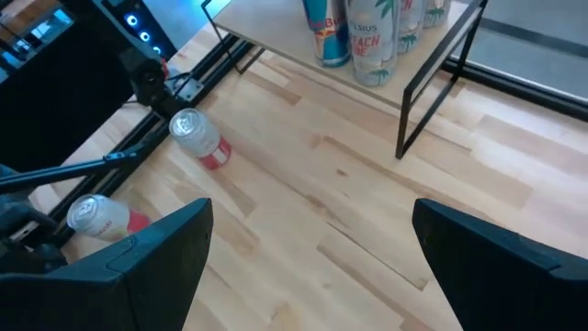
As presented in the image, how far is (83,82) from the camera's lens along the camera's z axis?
1405 millimetres

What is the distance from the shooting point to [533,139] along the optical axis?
0.465 meters

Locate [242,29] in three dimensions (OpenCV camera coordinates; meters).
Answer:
(-0.090, -0.238, 0.532)

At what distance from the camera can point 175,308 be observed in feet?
0.260

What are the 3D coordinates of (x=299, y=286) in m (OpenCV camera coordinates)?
(0.010, 0.187, 0.458)

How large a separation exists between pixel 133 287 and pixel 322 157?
19.37 inches

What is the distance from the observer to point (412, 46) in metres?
0.407

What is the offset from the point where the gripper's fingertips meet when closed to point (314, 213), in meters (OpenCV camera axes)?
(0.026, 0.064, 0.393)

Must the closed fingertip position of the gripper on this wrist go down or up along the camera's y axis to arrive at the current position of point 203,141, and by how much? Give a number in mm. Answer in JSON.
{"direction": "up", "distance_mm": 57}

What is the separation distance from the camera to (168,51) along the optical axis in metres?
2.040

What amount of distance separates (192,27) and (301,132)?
2014mm

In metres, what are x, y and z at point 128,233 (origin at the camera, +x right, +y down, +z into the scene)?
(-0.286, 0.120, 0.519)

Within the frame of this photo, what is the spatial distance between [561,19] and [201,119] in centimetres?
194.5

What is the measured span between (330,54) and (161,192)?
16.65 inches

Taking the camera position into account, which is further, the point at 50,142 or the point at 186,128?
the point at 50,142

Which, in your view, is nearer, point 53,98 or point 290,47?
point 290,47

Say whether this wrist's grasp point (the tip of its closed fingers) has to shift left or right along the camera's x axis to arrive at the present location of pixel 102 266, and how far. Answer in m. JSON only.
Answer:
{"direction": "left", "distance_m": 0.050}

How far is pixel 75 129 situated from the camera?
1.460m

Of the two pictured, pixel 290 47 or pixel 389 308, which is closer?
pixel 389 308

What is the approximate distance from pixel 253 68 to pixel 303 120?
204 mm

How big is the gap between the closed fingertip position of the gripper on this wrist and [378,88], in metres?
0.332

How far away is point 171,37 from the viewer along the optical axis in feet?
7.144

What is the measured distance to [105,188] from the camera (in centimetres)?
62.6

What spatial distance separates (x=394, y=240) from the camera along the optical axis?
1.484 feet

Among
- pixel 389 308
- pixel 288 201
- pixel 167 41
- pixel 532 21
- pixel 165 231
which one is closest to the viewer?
pixel 165 231

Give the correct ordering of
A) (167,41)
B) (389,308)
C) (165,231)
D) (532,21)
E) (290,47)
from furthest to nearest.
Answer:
(167,41) > (532,21) > (290,47) > (389,308) > (165,231)

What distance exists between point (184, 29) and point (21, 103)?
4.071 feet
